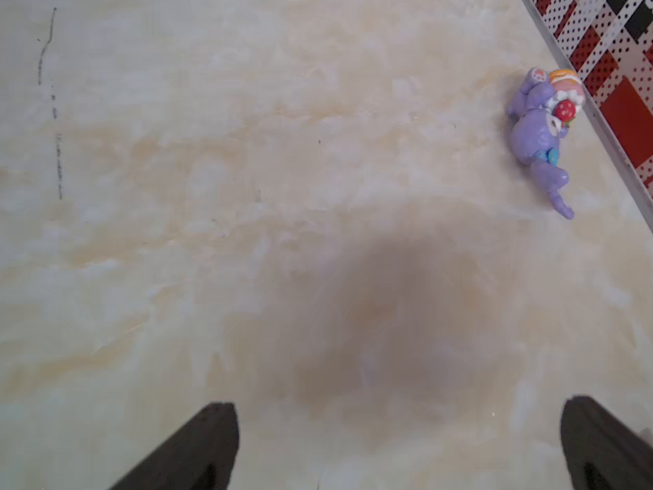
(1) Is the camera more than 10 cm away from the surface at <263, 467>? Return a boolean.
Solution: True
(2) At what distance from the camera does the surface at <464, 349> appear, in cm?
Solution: Roughly 18.3 cm.
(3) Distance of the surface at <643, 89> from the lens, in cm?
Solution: The camera is 24.6 cm from the surface at <643, 89>.
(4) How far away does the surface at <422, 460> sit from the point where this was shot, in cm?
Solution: It's about 16.7 cm away.
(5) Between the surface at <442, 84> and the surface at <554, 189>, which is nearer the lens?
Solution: That would be the surface at <554, 189>.
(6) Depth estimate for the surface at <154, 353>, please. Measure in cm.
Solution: Approximately 19.5 cm.
